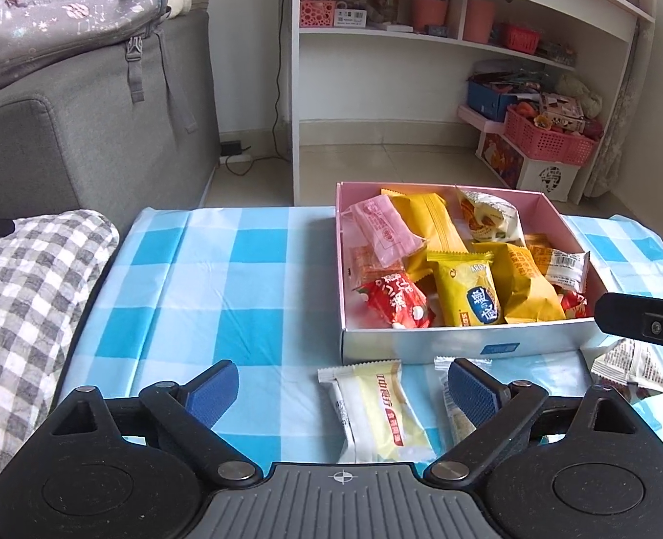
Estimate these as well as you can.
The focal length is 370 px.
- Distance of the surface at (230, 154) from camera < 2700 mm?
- yes
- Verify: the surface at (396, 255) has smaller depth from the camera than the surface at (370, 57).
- yes
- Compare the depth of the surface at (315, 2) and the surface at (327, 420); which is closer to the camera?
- the surface at (327, 420)
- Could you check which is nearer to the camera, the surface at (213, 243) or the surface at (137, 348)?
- the surface at (137, 348)
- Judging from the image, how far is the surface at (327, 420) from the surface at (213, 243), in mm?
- around 217 mm
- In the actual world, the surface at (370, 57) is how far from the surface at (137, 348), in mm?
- around 1141 mm
